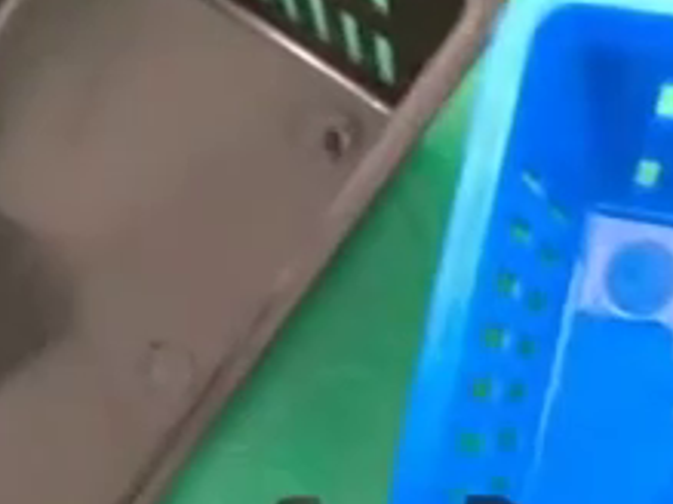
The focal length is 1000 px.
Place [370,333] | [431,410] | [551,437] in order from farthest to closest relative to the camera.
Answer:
[370,333] → [551,437] → [431,410]

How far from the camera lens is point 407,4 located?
0.472 feet

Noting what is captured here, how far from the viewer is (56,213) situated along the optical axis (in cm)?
20.1

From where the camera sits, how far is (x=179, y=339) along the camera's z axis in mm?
192

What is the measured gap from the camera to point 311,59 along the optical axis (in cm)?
19.3

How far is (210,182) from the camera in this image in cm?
19.5

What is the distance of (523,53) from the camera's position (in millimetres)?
109

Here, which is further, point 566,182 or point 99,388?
point 99,388

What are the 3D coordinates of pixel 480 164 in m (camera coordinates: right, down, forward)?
(0.015, -0.009, 0.110)

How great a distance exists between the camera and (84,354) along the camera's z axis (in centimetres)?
19.7

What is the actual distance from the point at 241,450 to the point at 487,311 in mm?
86

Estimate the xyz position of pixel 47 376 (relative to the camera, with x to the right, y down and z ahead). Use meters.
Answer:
(-0.058, 0.025, 0.198)

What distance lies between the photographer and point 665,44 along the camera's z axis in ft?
0.372

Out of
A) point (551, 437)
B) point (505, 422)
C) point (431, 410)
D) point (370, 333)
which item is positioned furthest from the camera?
point (370, 333)

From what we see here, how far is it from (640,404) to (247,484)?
7.4 centimetres

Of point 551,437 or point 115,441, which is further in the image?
point 115,441

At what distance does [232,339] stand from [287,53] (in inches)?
2.17

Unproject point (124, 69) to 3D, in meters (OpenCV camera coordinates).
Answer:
(-0.042, -0.036, 0.202)

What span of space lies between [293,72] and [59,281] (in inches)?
2.43

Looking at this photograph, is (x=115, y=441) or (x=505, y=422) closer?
(x=505, y=422)

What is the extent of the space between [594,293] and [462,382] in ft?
0.208

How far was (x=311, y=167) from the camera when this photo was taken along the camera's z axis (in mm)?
191

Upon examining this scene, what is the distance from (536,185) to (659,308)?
5.1 cm
